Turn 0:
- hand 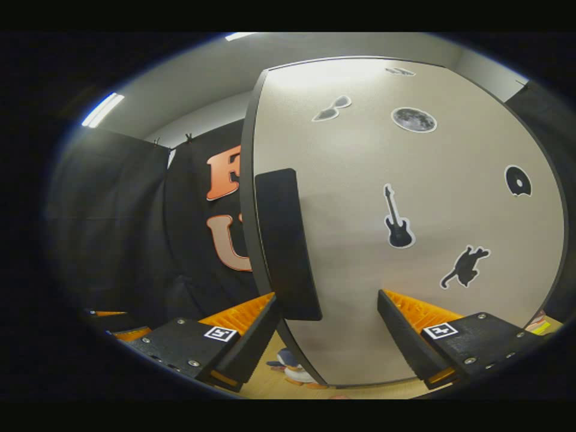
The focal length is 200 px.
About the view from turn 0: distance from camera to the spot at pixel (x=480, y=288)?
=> Around 9.0cm
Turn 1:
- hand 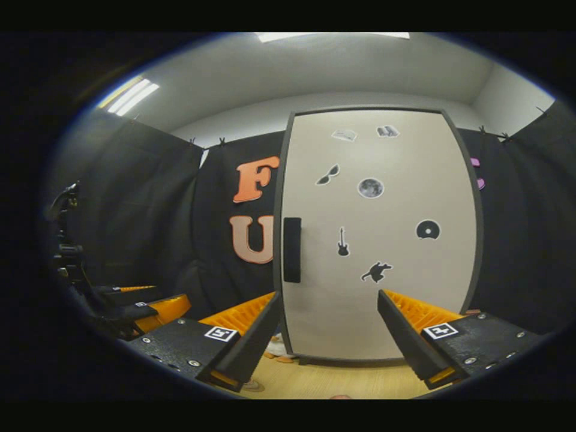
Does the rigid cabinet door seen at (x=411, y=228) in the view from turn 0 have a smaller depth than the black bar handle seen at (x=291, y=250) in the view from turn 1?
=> Yes
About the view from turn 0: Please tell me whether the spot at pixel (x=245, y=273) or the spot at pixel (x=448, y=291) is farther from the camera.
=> The spot at pixel (x=245, y=273)
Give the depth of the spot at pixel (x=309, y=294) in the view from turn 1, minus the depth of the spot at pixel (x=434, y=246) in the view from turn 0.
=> 18.9cm
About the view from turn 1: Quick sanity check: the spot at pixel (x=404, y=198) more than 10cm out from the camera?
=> Yes
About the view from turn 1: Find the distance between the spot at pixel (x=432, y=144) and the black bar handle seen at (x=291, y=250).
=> Around 33.9cm
